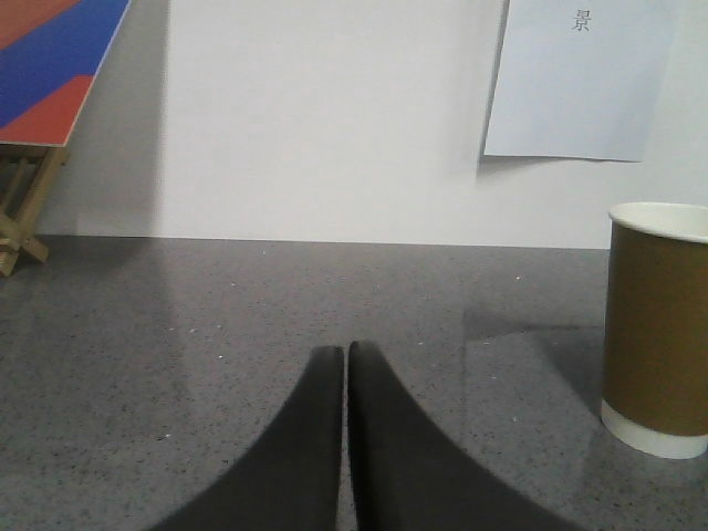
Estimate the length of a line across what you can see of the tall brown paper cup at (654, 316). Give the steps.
True size: about 14.9 cm
Edge pixels: (654, 204), (654, 455)
Apparent size = 455 - 204 = 251 px
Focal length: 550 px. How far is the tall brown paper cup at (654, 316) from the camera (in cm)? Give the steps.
Distance from the camera = focal length * true size / apparent size = 550 * 14.9 / 251 = 32.6 cm
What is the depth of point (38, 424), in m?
0.319
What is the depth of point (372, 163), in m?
0.677
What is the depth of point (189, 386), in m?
0.363
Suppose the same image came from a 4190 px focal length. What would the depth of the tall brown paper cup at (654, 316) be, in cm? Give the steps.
Distance from the camera = focal length * true size / apparent size = 4190 * 14.9 / 251 = 248.7 cm
